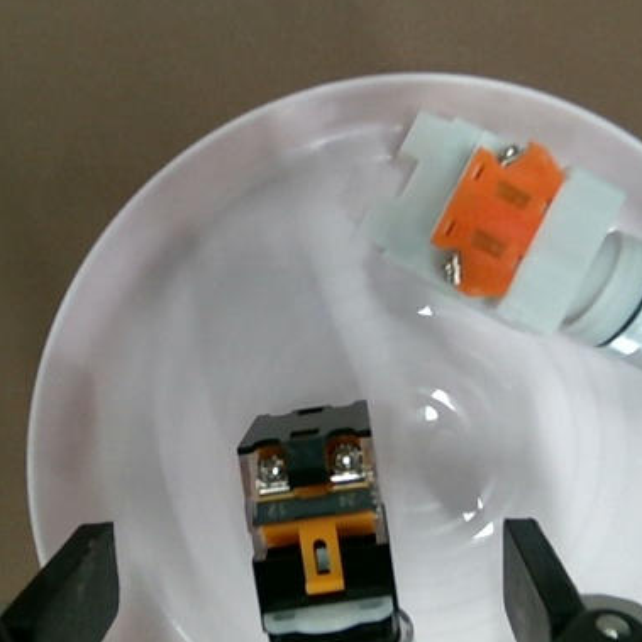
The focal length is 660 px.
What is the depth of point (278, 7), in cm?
16.9
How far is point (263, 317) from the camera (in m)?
0.167
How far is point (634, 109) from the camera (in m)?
0.172
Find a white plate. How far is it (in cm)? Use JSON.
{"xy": [234, 298], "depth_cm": 16.6}
